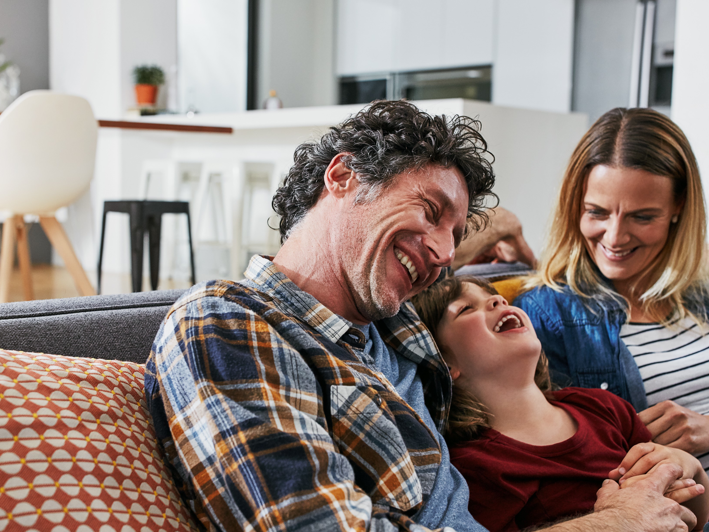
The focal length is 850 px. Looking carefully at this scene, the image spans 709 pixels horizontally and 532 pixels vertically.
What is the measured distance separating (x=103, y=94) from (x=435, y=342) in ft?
18.6

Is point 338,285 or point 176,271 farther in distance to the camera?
point 176,271

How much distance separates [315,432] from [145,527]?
197mm

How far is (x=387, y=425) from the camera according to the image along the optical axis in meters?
0.99

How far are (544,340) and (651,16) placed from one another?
16.9 ft

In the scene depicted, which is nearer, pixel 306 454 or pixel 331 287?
pixel 306 454

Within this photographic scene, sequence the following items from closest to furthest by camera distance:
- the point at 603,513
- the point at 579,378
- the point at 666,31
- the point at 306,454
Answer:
the point at 306,454
the point at 603,513
the point at 579,378
the point at 666,31

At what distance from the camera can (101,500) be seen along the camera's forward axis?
0.81m

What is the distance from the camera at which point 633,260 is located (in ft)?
5.74

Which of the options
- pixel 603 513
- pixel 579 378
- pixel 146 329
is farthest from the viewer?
pixel 579 378

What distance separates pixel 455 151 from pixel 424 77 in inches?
260

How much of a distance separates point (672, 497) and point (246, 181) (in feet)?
15.2

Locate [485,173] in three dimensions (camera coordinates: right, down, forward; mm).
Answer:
(191, -135, 1263)

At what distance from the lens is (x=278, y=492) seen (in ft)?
2.68

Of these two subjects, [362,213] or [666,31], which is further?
[666,31]

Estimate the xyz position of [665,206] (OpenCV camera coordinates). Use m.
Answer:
(0.61, -0.12, 1.72)

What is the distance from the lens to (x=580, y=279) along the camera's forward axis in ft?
5.79

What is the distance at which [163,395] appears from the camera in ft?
3.09

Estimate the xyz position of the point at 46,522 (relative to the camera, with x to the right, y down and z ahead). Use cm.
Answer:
(-28, 23, 75)

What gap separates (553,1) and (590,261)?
5.40 metres

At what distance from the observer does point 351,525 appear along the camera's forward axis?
0.82 metres

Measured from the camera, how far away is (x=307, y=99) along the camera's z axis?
8.29m

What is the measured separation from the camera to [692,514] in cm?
114
